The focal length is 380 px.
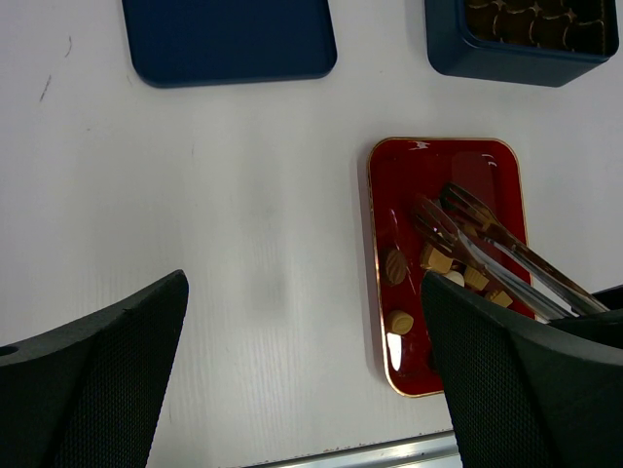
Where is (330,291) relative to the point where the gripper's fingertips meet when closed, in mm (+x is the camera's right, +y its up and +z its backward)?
(20, -32, -203)

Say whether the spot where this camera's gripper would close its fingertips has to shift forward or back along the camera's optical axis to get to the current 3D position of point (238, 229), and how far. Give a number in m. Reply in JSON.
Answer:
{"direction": "forward", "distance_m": 0.189}

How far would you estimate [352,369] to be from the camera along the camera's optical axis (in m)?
0.350

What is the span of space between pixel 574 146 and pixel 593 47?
0.103 m

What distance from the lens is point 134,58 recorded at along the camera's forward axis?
327 millimetres

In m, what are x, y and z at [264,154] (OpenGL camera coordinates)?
(-0.044, 0.074, -0.350)

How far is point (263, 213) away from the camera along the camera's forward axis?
0.344 m

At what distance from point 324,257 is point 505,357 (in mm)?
268

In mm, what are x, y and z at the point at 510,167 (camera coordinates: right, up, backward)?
(205, 71, -392)

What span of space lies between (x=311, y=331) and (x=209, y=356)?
91mm

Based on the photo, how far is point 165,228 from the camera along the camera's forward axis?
0.324 m

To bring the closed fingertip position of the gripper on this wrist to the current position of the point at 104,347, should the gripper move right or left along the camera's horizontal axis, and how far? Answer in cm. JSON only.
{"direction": "left", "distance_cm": 4.5}

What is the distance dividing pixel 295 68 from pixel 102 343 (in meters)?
0.329

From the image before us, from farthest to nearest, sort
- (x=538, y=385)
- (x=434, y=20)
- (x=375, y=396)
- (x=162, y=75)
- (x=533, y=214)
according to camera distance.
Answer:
(x=533, y=214) > (x=434, y=20) > (x=375, y=396) > (x=162, y=75) > (x=538, y=385)

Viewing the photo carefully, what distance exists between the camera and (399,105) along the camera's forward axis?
38.6 cm

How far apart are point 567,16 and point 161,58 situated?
1.330ft

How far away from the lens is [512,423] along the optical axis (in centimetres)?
8.5

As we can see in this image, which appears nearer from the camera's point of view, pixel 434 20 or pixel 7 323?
pixel 7 323

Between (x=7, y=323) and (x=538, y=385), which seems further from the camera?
(x=7, y=323)

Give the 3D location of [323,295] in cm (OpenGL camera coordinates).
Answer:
(1.0, -5.5, -35.0)

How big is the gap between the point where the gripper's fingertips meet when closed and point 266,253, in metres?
0.196

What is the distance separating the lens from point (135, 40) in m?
0.329

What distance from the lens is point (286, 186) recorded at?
0.352 m

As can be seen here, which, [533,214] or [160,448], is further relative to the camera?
[533,214]

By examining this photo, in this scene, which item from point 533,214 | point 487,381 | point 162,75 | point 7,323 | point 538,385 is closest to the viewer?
point 538,385

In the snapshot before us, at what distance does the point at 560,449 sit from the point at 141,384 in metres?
0.102

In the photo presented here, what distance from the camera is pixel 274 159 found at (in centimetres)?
35.1
